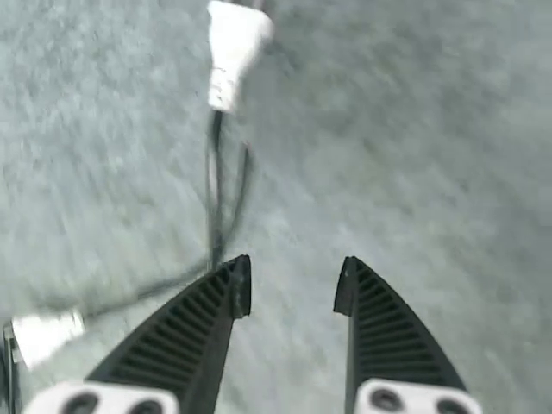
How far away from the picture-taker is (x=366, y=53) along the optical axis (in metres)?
0.16

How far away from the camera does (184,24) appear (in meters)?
0.17

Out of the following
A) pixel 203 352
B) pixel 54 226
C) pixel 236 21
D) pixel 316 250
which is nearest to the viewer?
pixel 203 352

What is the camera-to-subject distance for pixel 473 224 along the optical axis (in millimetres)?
163

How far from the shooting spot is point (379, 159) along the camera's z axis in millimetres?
165

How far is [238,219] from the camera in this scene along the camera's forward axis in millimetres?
179

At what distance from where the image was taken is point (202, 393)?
0.08 metres

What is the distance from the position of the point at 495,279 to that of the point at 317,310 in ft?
0.25

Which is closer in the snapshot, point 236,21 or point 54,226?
point 236,21

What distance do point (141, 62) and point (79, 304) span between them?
124 mm

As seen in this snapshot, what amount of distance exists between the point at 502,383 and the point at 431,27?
0.504 feet

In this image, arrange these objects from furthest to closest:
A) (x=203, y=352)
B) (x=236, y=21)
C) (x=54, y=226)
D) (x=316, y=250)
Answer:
(x=54, y=226)
(x=316, y=250)
(x=236, y=21)
(x=203, y=352)

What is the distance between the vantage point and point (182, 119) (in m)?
0.18

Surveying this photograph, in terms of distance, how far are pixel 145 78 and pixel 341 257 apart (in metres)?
0.12

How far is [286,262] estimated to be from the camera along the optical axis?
0.18 meters

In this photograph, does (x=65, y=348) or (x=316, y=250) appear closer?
(x=316, y=250)

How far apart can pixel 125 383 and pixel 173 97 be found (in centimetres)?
13.2

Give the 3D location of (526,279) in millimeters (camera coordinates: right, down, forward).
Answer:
(101, 30, 163)

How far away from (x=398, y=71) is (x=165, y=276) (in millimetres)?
141

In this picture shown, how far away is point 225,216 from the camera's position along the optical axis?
0.591 ft

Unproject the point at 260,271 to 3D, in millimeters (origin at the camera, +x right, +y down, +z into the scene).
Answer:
(-11, 30, 181)

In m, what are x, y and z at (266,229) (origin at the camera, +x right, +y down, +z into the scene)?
(-0.008, 0.010, 0.178)

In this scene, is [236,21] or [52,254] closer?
[236,21]
